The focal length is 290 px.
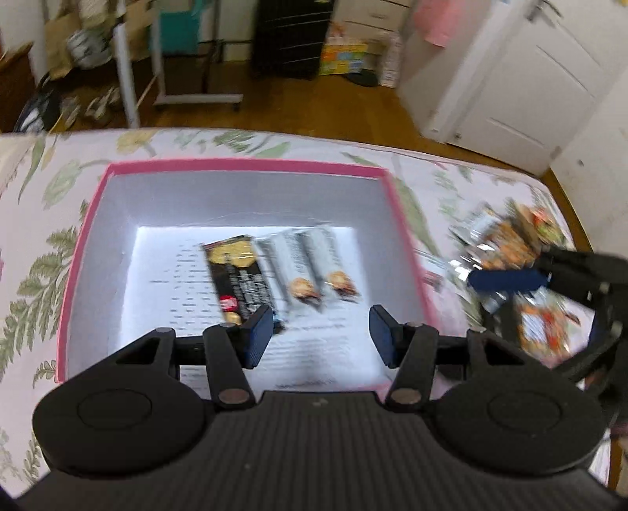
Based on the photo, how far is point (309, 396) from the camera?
61 mm

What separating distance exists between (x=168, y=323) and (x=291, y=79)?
1.429 meters

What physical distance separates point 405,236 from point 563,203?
1828mm

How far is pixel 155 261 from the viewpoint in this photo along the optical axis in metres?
0.298

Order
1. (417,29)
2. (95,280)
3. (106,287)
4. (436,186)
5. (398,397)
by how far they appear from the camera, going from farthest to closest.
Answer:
(417,29) → (436,186) → (106,287) → (95,280) → (398,397)

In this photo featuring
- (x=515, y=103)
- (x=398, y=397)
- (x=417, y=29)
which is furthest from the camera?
(x=417, y=29)

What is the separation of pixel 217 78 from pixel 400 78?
102.3 cm

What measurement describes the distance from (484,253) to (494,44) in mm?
1098

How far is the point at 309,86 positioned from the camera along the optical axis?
53.03 inches

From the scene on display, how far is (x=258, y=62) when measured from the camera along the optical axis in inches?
48.61

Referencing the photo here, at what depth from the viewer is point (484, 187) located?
499 millimetres

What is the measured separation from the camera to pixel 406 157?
499 mm

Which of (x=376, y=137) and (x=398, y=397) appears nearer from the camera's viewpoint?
(x=398, y=397)

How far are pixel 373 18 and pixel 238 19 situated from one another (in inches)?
29.10

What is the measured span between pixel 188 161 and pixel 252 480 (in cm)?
26.3

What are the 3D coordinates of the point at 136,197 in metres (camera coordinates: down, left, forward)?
(-0.048, 0.190, 0.263)

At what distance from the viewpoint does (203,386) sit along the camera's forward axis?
232mm

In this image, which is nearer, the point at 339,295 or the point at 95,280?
the point at 95,280

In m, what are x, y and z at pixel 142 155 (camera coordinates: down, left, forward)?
(-0.131, 0.260, 0.367)

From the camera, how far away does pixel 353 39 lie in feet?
4.448

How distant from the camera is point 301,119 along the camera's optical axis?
46.42 inches

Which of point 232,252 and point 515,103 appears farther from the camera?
point 515,103

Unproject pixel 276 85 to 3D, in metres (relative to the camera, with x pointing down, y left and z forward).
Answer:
(-0.785, 0.204, 1.295)
